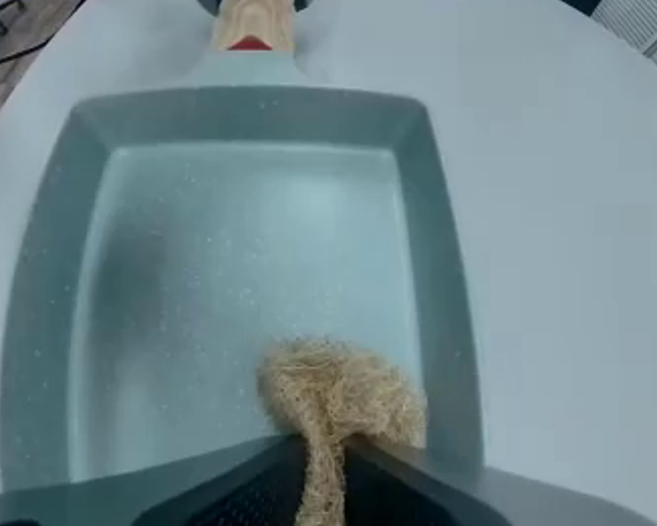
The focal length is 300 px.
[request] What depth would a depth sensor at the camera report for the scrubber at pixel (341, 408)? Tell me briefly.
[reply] 10.2 cm.
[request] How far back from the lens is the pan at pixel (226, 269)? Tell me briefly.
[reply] Close to 11.5 cm.
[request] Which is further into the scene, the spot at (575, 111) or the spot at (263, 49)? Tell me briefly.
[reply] It's the spot at (575, 111).
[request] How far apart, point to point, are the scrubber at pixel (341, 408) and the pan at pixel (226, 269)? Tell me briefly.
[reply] Somewhere around 6.8 cm.
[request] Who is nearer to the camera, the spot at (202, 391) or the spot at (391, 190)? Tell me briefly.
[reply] the spot at (202, 391)
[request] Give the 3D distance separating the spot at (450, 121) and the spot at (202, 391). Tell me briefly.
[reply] Estimated: 17.6 cm.
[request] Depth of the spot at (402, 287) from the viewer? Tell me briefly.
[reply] The depth is 11.9 cm.
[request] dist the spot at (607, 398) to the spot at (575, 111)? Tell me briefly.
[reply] That's roughly 19.8 cm.
